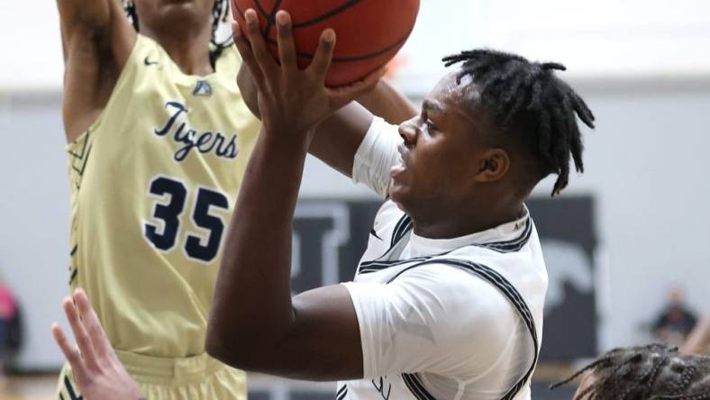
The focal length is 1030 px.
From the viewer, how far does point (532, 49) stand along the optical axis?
36.0 feet

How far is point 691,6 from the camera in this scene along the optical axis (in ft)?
35.6

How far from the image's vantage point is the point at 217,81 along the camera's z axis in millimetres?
3275

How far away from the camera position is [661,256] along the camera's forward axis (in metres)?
11.0

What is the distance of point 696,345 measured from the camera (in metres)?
3.66

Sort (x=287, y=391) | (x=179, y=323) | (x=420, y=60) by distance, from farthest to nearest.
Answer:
(x=420, y=60) → (x=287, y=391) → (x=179, y=323)

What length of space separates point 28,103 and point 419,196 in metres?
10.3

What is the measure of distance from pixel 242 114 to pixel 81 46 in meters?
0.54

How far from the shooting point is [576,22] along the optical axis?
11.1 m

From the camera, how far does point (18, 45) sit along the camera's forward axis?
11.2 m

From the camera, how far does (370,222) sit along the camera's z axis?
7.70m

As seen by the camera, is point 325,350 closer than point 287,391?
Yes

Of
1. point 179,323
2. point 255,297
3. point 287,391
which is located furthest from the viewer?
point 287,391

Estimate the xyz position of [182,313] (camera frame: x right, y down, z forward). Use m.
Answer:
(-0.51, 0.34, 3.07)

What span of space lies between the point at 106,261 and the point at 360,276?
47.8 inches

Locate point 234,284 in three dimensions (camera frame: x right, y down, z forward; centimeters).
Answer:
(-19, 13, 159)

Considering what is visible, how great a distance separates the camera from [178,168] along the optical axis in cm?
311

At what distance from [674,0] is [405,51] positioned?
2917 millimetres

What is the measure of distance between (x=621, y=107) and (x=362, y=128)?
9269mm

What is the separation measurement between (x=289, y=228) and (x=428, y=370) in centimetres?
40

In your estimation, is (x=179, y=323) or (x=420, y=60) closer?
(x=179, y=323)

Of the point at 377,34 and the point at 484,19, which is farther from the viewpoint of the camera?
the point at 484,19

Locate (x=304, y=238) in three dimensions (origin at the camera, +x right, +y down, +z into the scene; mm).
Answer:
(-378, 289, 7797)
